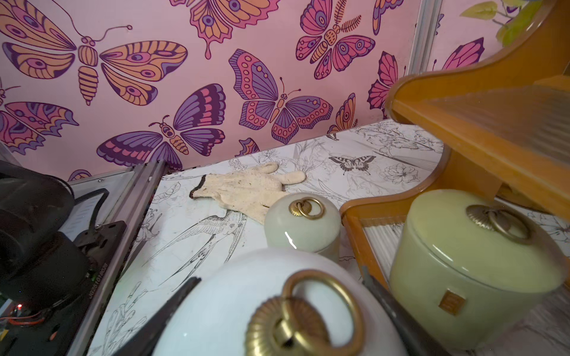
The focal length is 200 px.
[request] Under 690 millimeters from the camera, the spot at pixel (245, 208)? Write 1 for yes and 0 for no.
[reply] 1
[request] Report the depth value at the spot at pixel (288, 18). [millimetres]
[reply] 444 millimeters.
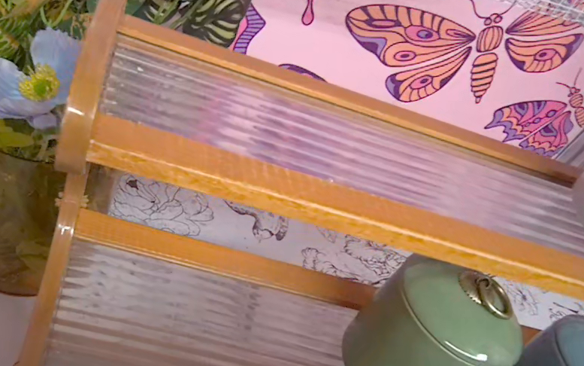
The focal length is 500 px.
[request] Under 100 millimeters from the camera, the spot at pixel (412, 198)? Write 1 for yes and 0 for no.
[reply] 0
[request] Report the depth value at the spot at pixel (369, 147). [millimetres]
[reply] 263 millimeters.
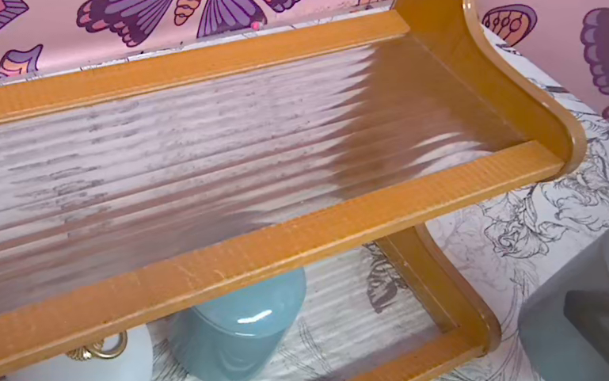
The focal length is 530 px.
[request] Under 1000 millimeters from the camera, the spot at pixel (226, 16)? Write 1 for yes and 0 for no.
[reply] 1
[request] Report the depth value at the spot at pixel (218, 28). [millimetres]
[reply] 646 millimeters.
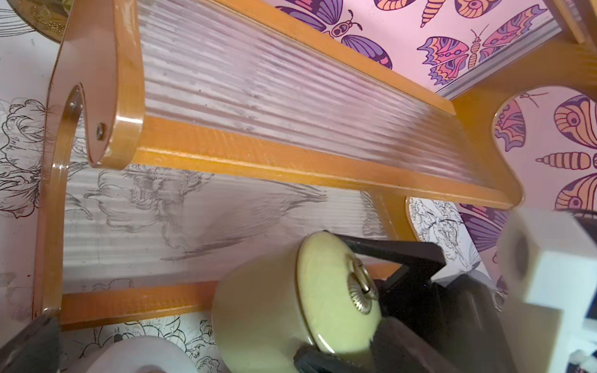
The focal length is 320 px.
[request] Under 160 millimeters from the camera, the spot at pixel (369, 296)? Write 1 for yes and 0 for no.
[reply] 0
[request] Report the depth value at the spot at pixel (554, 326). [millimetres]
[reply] 174 millimeters.
